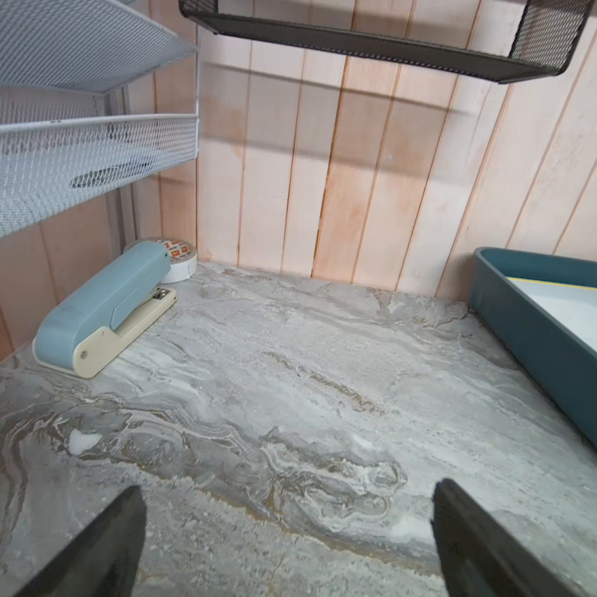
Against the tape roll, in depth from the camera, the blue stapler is closer.
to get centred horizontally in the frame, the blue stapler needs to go right.
